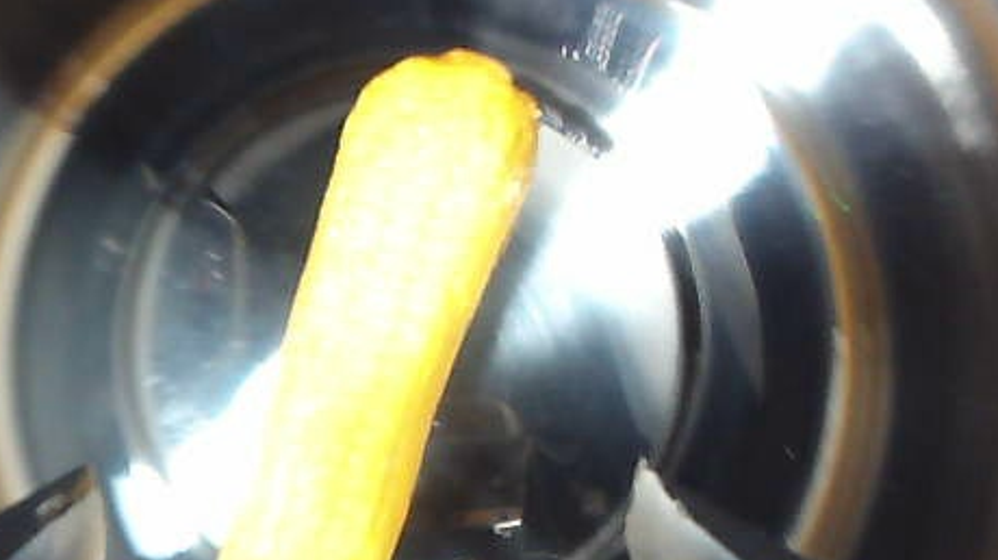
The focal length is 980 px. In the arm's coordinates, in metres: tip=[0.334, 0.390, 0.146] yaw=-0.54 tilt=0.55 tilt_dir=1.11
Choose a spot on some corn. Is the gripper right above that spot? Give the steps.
Corn: at (382, 359)
Where the gripper would land: (375, 488)
Gap right in the image ≈ 0.001 m
Gap up in the image ≈ 0.024 m
Image right, in the arm's axes = (cos(yaw), sin(yaw)) = (cos(-0.54), sin(-0.54)) = (0.858, -0.514)
Image up, in the arm's axes = (-sin(yaw), cos(yaw)) = (0.514, 0.858)
Move = gap right × image right + gap up × image up = 0.001 × (0.858, -0.514) + 0.024 × (0.514, 0.858) = (0.013, 0.020) m
Target = tip + move = (0.334, 0.390) + (0.013, 0.020) = (0.347, 0.410) m
Length of the move = √(0.013² + 0.020²) = 0.024 m
Lined up (within 0.02 m)? 0.024 ≥ 0.02, so no
